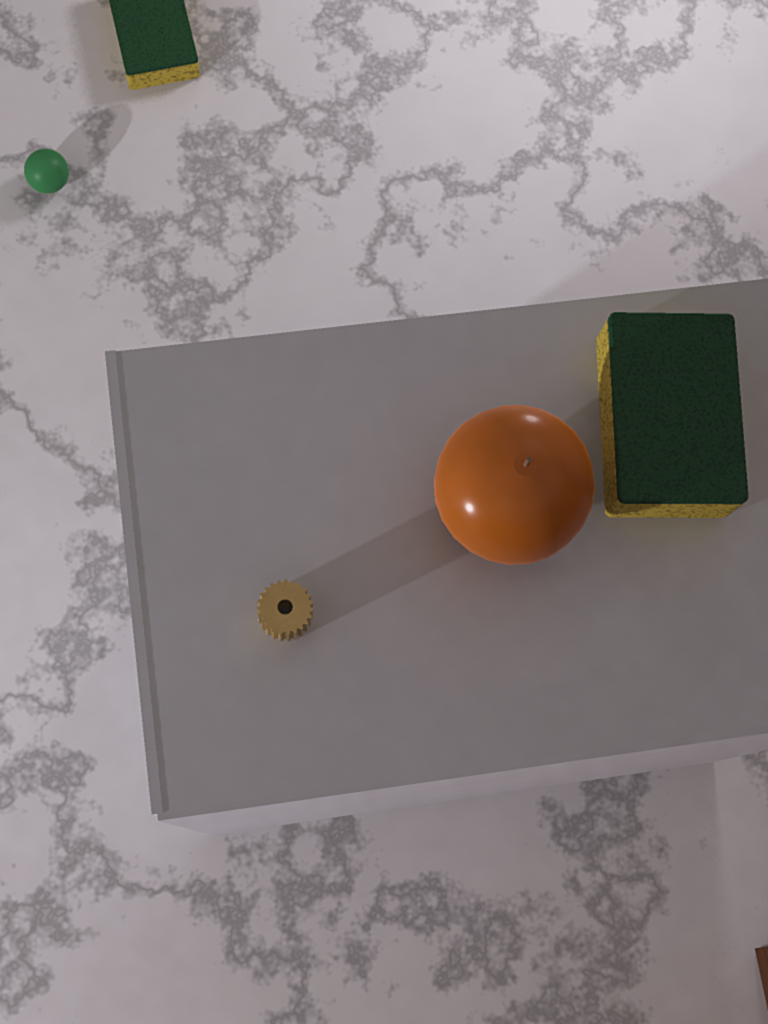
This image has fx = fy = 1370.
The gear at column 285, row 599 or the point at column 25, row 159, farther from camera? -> the point at column 25, row 159
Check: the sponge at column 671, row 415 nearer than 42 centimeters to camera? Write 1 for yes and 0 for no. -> 0
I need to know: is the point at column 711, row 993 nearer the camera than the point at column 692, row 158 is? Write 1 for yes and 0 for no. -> 1
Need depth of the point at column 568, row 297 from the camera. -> roughly 126.5 centimeters
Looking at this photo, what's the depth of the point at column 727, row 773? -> roughly 116.7 centimeters
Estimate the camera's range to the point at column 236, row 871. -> roughly 112.3 centimeters
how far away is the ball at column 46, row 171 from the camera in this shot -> roughly 122.4 centimeters
